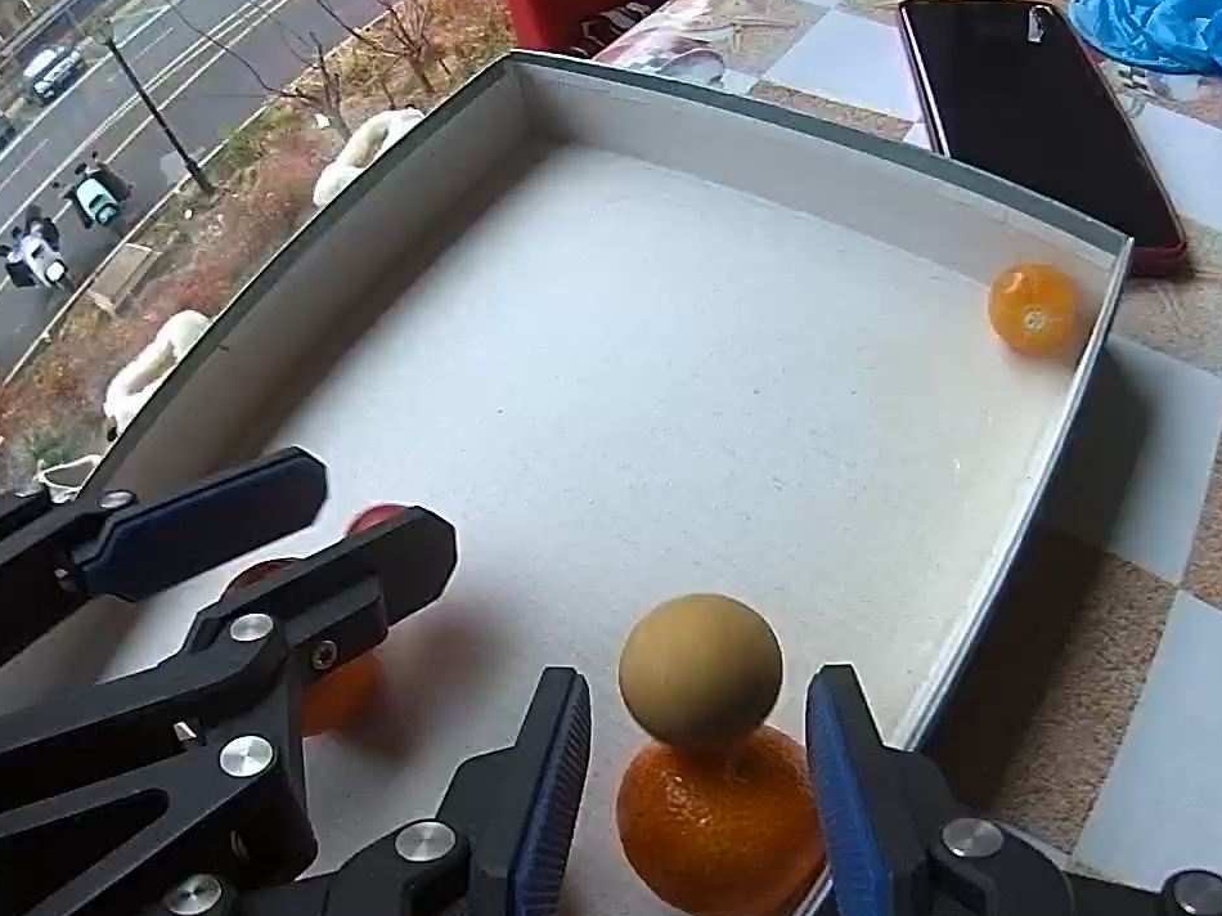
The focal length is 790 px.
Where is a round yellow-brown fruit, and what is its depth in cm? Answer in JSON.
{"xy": [701, 668], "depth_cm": 11.1}
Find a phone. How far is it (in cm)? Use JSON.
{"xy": [1016, 98], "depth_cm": 23.7}
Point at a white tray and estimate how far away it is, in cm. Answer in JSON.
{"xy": [665, 336], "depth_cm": 20.9}
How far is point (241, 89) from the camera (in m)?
2.389
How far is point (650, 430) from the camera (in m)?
0.195
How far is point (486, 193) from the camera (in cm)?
25.1
